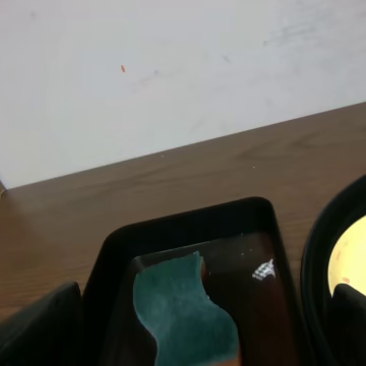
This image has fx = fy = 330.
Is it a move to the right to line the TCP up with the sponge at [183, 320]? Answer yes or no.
no

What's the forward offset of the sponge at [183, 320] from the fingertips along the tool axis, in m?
0.117 meters

